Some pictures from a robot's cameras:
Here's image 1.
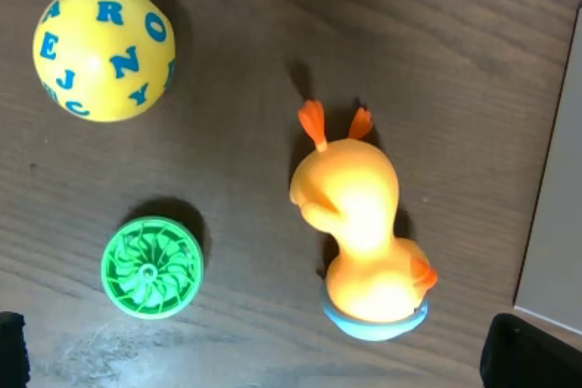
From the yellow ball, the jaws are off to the right as seen in the photo.
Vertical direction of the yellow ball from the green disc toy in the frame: up
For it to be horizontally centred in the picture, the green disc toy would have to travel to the right.
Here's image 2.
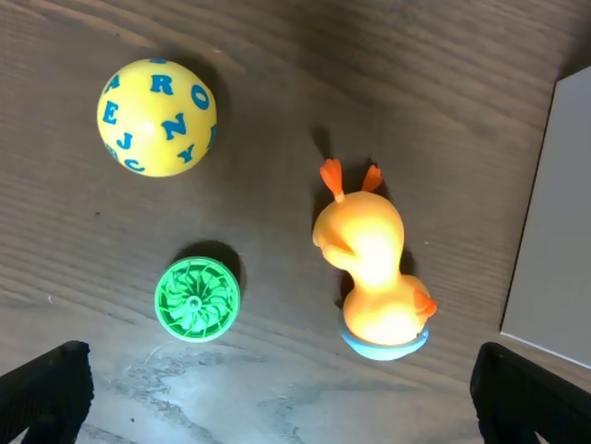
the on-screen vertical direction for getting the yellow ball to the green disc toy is down
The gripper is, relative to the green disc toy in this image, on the right.
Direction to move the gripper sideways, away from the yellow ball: right.
